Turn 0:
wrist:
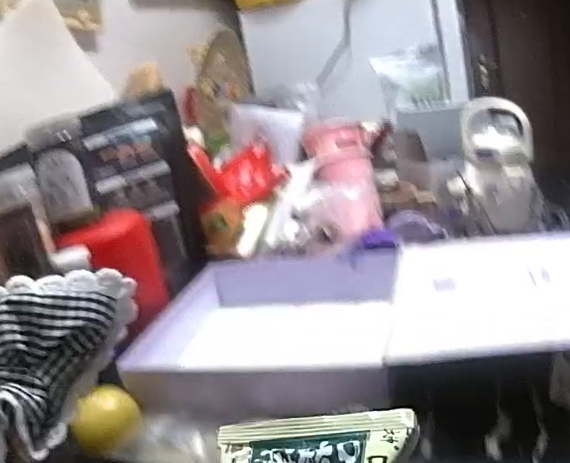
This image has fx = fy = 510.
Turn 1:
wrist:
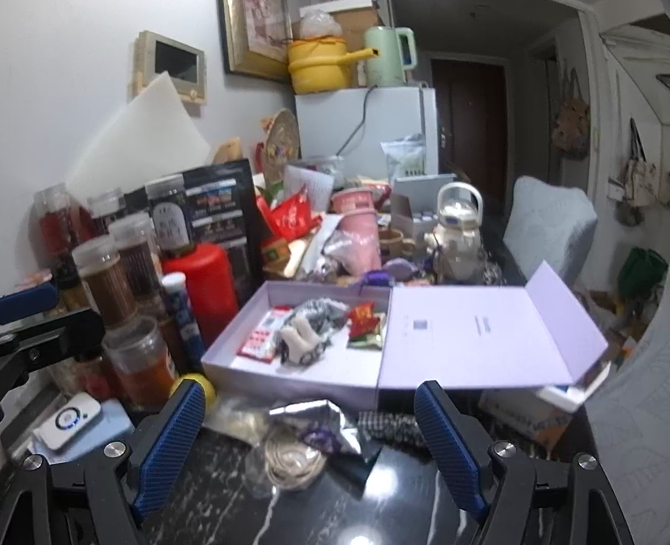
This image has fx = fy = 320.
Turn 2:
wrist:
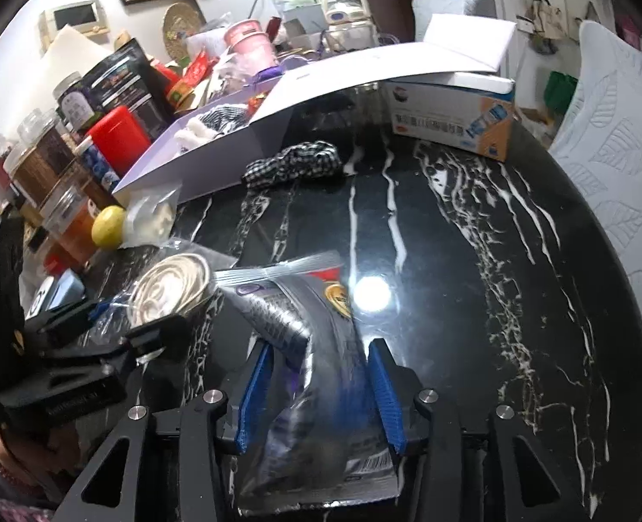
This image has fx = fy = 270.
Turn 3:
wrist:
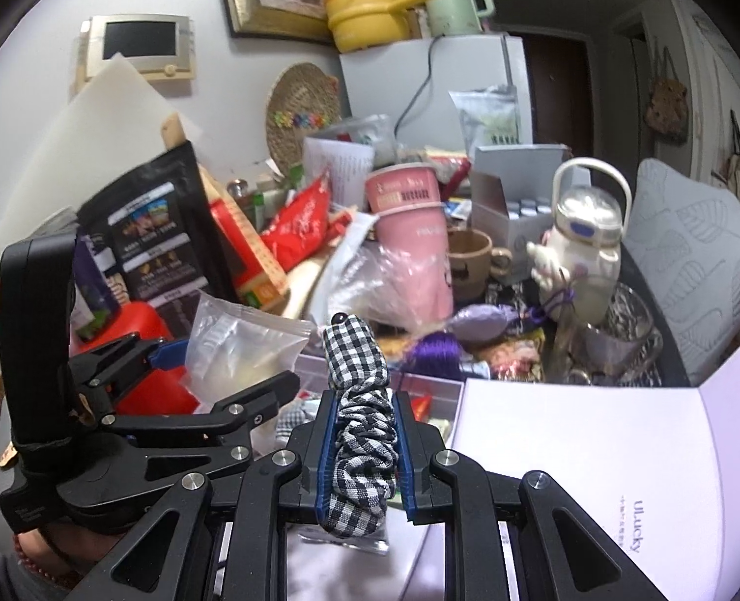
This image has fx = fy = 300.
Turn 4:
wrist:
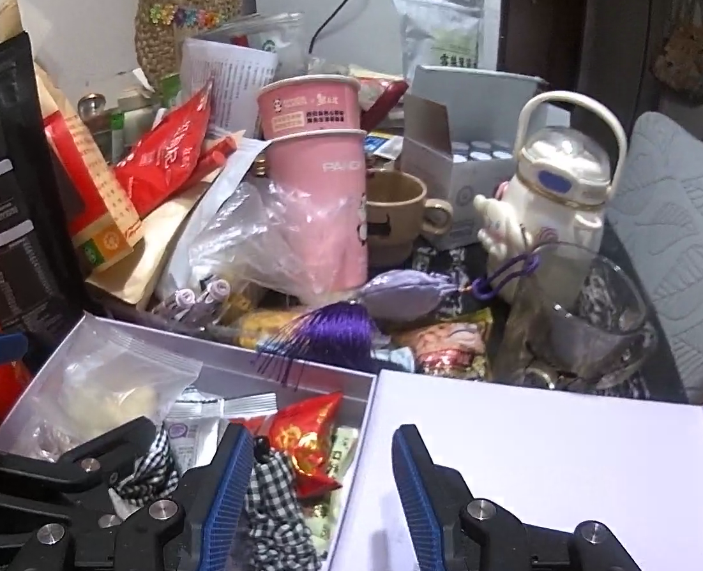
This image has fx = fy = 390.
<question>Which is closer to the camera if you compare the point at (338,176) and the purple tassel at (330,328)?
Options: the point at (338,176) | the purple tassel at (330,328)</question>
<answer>the purple tassel at (330,328)</answer>
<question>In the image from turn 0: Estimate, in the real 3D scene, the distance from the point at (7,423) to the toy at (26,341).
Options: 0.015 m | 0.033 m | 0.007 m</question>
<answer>0.033 m</answer>
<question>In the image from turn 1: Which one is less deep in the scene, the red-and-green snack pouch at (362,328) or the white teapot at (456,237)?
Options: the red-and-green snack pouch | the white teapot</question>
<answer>the red-and-green snack pouch</answer>
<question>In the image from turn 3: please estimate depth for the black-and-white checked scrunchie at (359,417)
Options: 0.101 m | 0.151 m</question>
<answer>0.101 m</answer>
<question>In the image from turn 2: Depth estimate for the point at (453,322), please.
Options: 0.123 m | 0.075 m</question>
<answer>0.123 m</answer>
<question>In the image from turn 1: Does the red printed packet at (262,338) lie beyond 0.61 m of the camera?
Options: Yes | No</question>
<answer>No</answer>
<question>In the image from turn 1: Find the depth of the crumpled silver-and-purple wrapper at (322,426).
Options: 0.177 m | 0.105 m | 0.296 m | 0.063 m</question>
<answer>0.296 m</answer>
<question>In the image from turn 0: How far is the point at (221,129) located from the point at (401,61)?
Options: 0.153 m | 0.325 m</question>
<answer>0.325 m</answer>
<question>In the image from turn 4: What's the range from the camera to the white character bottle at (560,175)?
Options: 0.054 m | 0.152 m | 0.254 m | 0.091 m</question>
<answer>0.254 m</answer>
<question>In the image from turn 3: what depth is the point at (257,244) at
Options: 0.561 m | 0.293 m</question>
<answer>0.293 m</answer>
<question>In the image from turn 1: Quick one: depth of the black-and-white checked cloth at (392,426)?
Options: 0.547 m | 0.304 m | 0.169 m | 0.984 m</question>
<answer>0.304 m</answer>
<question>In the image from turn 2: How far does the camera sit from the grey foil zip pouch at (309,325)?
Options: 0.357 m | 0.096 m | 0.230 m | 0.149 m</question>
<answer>0.096 m</answer>
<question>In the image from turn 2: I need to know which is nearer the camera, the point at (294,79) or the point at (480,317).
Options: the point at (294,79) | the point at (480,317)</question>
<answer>the point at (480,317)</answer>
